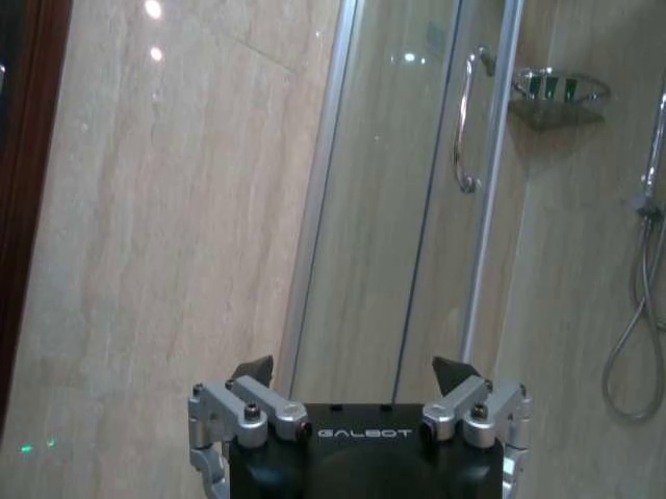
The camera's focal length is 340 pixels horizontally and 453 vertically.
1. point (500, 79) further from lens than point (360, 160)
no
2. Please report the distance between the lens and point (16, 235).
~0.574 m
3. Check which of point (118, 260) and point (334, 72) is farther from the camera.
point (334, 72)
4. Give the depth of point (261, 77) relative to the camera.
~0.760 m
